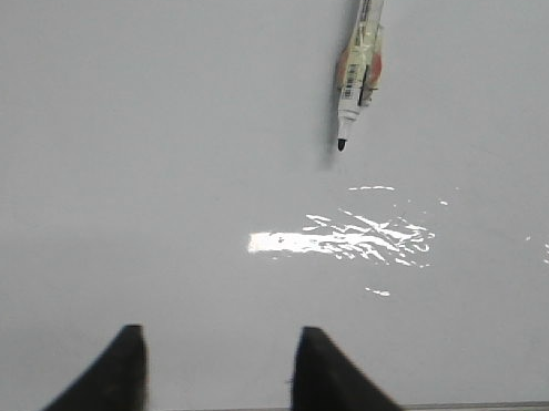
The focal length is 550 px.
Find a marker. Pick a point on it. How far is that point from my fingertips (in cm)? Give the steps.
Where the fingertips would meet: at (220, 364), depth ≈ 11.6 cm
Marker: at (361, 59), depth ≈ 36.1 cm
Ahead = object depth - fingertip depth = 36.1 - 11.6 = 24.5 cm
Right of the fingertips ≈ 9.2 cm
Down from the fingertips ≈ -13.2 cm
Straight-line distance = √(ahead² + right² + down²) = √(24.5² + 9.2² + (-13.2)²) = 29.3 cm
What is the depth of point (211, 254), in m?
0.374
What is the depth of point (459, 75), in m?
0.389
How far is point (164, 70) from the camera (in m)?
0.384
